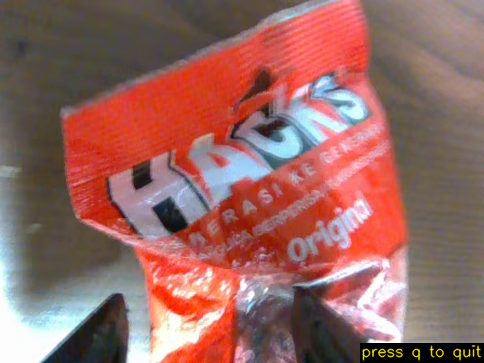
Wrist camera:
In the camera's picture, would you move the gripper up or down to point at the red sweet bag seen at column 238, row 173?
up
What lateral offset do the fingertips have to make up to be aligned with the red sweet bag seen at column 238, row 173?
right by 0.9 cm
